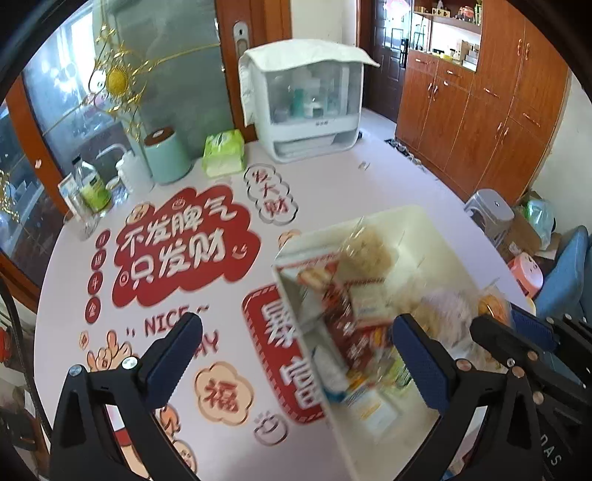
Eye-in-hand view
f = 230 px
The distance from the camera to point (436, 186) is 48.0 centimetres.
The distance from the camera to point (434, 179) is 165.1 centimetres.
The distance from the camera to point (353, 296) is 30.6 centimetres.
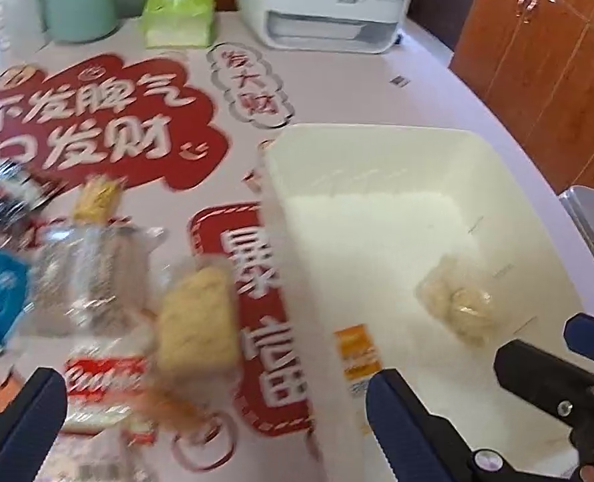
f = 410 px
The distance from the camera to point (99, 298) is 24.5 centimetres.
The distance from the camera to point (322, 225) is 38.3 centimetres.
The distance from the camera to point (287, 283) is 30.7 centimetres.
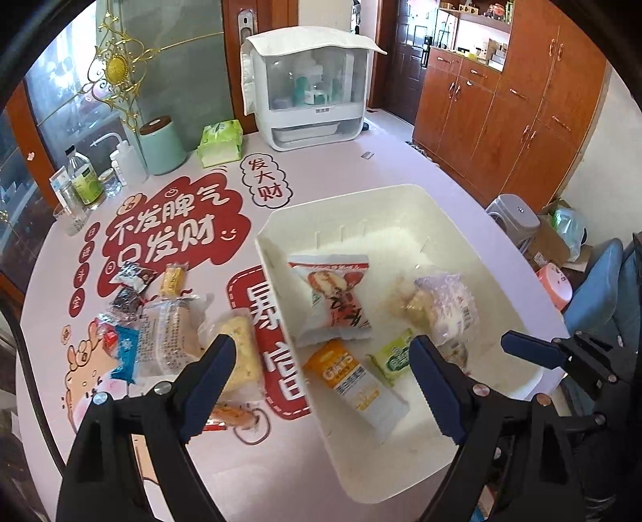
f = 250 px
The distance from the camera to point (206, 124) is 56.2 centimetres.
The distance from the camera to point (240, 400) is 24.3 centimetres.
The distance from the camera to point (362, 335) is 26.8 centimetres.
